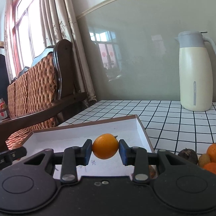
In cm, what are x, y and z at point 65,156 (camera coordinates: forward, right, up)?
(7.6, -2.9, -3.3)

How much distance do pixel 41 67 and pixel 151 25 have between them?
2.232 feet

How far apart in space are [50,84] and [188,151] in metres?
0.679

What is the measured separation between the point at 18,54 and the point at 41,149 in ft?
6.378

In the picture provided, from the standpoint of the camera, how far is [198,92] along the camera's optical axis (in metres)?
0.319

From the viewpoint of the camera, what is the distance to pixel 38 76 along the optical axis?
0.721 metres

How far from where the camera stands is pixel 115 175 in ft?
0.652

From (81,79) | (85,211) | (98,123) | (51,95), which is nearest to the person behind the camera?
(85,211)

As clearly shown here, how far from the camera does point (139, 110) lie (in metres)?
0.465

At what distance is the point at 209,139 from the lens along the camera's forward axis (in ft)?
0.695

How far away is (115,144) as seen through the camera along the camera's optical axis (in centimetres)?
12.5

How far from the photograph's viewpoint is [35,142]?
0.338m

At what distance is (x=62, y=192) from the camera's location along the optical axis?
0.043m

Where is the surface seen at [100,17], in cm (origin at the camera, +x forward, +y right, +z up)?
(54.4, -3.8, 50.0)

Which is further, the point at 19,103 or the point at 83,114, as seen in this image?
the point at 19,103

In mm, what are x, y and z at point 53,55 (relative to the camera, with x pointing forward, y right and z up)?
(593, -298, 292)

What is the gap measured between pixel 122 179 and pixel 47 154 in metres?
0.056

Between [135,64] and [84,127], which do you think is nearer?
[84,127]

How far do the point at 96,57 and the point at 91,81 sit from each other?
143mm

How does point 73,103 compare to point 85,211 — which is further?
point 73,103

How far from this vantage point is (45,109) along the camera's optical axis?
48.5 cm

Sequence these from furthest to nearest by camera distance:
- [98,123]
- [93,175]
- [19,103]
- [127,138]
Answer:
[19,103], [98,123], [127,138], [93,175]

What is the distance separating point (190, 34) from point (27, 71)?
3.787ft
